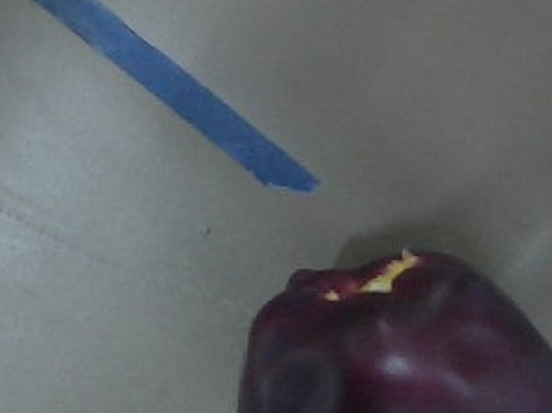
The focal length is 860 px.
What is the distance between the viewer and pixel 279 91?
21.2 centimetres

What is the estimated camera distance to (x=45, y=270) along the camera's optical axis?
0.234m

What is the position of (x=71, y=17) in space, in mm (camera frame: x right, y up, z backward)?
(-51, 48, -216)

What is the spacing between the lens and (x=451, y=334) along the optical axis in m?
0.171

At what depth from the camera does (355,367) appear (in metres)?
0.170

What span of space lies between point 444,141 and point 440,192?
1.3 centimetres

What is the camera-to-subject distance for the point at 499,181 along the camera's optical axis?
0.210 m

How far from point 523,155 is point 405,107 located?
0.102ft

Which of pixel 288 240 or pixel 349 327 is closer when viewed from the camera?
pixel 349 327

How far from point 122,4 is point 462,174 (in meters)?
0.094

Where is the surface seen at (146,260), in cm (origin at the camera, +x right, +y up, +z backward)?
(-3.4, -1.4, -22.9)

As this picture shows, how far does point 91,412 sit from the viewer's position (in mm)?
242

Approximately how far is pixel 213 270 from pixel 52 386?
0.057 meters

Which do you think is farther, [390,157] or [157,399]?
[157,399]

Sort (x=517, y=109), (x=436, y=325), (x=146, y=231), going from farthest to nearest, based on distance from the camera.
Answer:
1. (x=146, y=231)
2. (x=517, y=109)
3. (x=436, y=325)

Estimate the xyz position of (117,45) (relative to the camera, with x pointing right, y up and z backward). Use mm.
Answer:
(-40, 41, -216)

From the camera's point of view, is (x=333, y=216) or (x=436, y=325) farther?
(x=333, y=216)

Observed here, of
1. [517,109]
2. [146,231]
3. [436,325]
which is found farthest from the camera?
[146,231]

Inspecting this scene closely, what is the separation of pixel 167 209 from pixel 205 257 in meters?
0.016

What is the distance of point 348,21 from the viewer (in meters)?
0.206

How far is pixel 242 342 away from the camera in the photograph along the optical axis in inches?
9.08

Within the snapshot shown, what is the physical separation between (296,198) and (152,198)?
0.123 ft

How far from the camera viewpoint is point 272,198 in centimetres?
22.0
